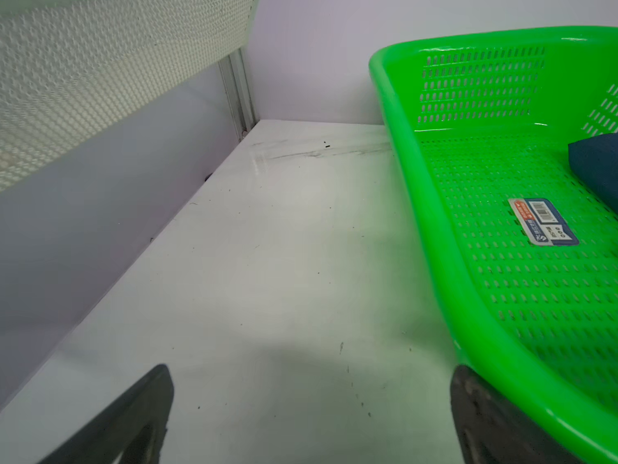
Q: Estimate depth: the small printed label card at 543,221. (in mm)
A: approx. 234 mm
Q: Estimate depth: the surface at 549,426. (in mm)
A: approx. 74 mm
Q: Estimate depth: the surface at 151,255. (in mm)
A: approx. 276 mm
Q: Estimate depth: the surface at 387,351. (in mm)
A: approx. 179 mm
Q: Estimate depth: the surface at 227,163. (in mm)
A: approx. 380 mm
Q: Estimate depth: the surface at 367,252. (in mm)
A: approx. 238 mm
